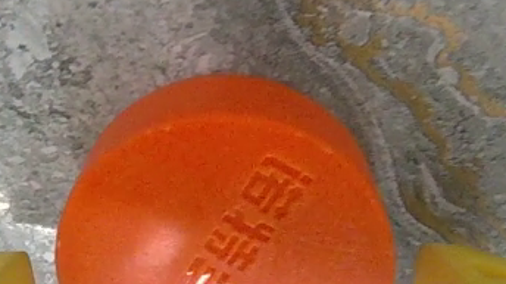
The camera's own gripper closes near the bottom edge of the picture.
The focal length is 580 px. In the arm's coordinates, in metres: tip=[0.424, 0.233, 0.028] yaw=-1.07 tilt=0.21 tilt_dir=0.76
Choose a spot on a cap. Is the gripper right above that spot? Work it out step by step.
Cap: pixel (225, 234)
Spot straight below the gripper: (224, 275)
Error right in the image ≈ 0.000 m
Error up in the image ≈ 0.013 m
Image right, in the arm's axes = (cos(yaw), sin(yaw)) = (cos(-1.07), sin(-1.07)) = (0.480, -0.877)
Image up, in the arm's axes = (-sin(yaw), cos(yaw)) = (0.877, 0.480)
Move = error right × image right + error up × image up = 0.000 × (0.480, -0.877) + 0.013 × (0.877, 0.480) = (0.011, 0.006) m
New position = tip + move = (0.424, 0.233) + (0.011, 0.006) = (0.435, 0.239) m
Length of the move = √(0.011² + 0.006²) = 0.013 m
Lined up (within 0.02 m)? 0.013 < 0.02, so yes
